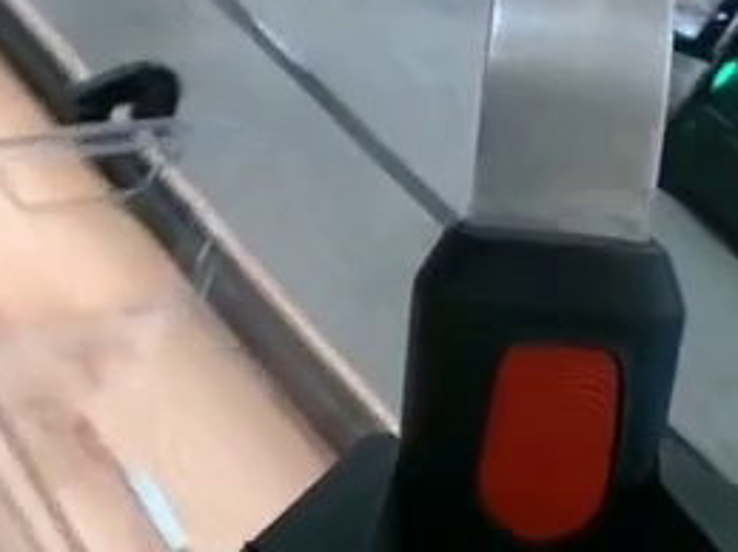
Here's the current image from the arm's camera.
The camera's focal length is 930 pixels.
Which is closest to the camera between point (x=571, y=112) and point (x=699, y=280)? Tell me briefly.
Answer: Point (x=571, y=112).
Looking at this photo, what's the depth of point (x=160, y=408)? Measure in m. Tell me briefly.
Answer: Around 0.433 m.
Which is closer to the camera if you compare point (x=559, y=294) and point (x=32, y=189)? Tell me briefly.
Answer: Point (x=559, y=294) is in front.
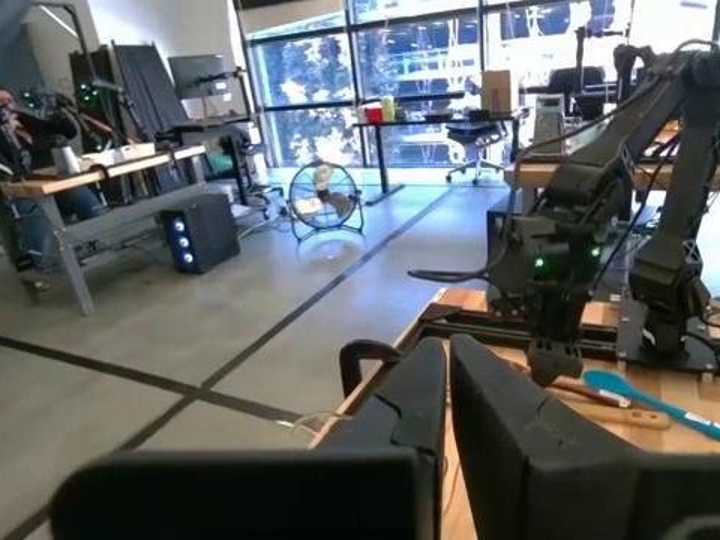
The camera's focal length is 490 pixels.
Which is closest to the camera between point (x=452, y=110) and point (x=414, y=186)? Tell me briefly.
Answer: Point (x=452, y=110).
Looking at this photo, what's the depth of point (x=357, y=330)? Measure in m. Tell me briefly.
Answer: Around 2.589 m.
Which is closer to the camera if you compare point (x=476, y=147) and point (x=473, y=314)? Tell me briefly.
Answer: Point (x=473, y=314) is in front.
